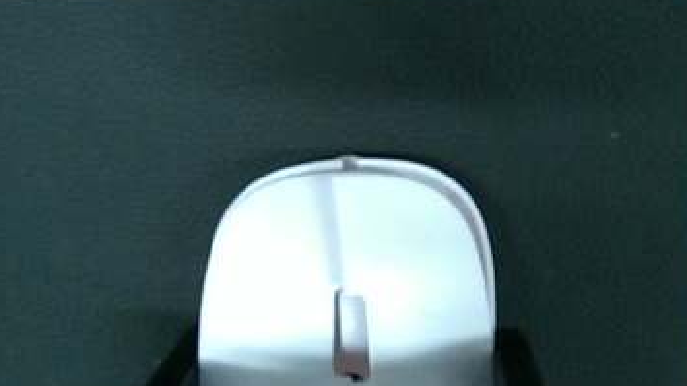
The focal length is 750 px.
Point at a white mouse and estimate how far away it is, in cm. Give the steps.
Location: (348, 311)
Endpoints: (200, 362), (491, 358)
Size in the image = sqrt((491 - 200)**2 + (362 - 358)**2) = 291 px
Real size ~ 5.7 cm
Depth = focal length * real size / size in the image = 750 * 5.7 / 291 = 14.7 cm
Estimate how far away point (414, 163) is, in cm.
15.2
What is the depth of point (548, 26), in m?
0.149
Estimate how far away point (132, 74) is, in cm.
15.0
